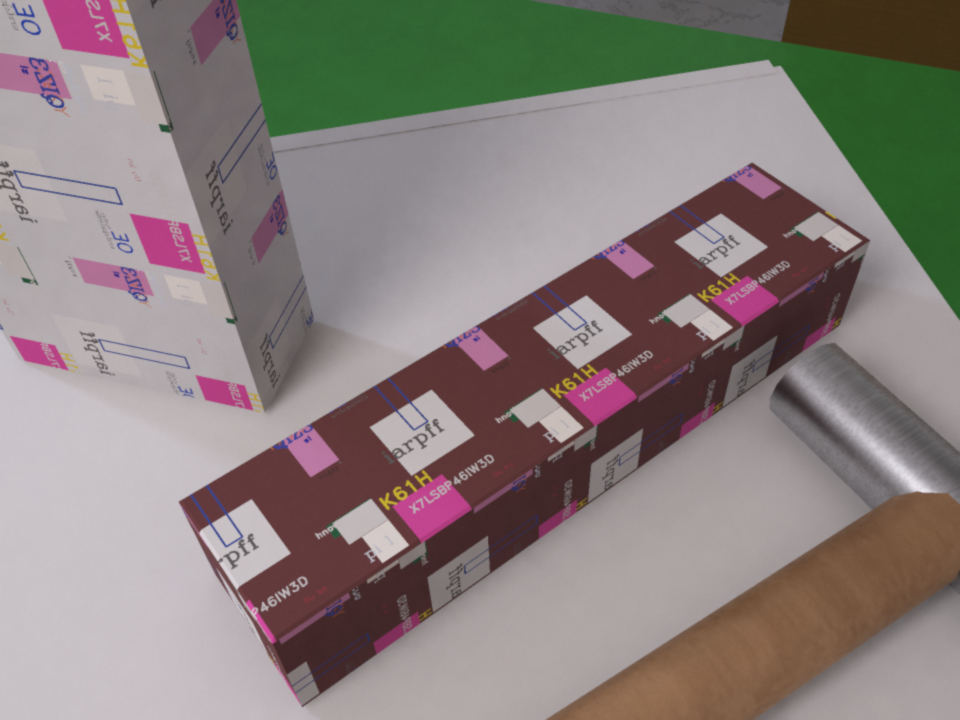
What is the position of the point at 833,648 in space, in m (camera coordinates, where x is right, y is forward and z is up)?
(0.082, 0.231, -0.067)

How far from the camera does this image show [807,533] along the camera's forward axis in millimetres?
272

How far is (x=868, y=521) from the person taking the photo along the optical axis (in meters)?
0.248

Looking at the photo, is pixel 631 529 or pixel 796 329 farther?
pixel 796 329

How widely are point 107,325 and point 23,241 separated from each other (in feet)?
0.111

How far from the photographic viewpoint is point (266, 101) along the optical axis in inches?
41.20

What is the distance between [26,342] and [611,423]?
0.186 meters

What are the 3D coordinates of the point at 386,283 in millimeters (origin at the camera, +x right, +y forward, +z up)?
(-32, 339, 26)

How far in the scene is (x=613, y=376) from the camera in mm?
260

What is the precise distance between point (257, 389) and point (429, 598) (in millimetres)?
86

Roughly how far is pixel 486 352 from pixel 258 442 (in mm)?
80

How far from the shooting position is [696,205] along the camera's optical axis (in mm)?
301

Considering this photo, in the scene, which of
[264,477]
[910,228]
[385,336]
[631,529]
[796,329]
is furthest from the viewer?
[910,228]

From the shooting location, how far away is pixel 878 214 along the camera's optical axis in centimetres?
35.2

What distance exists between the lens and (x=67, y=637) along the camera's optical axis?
260 millimetres

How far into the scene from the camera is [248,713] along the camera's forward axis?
24.6 cm

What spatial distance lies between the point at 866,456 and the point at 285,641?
0.510 ft

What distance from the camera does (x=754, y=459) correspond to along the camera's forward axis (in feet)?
0.945

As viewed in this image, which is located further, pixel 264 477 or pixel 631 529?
pixel 631 529

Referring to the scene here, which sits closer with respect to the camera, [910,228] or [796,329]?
[796,329]

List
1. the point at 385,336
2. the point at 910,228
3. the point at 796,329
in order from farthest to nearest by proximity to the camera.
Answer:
the point at 910,228, the point at 385,336, the point at 796,329

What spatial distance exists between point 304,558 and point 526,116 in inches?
8.93

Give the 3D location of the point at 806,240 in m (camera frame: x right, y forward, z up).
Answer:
(0.095, 0.290, 0.035)
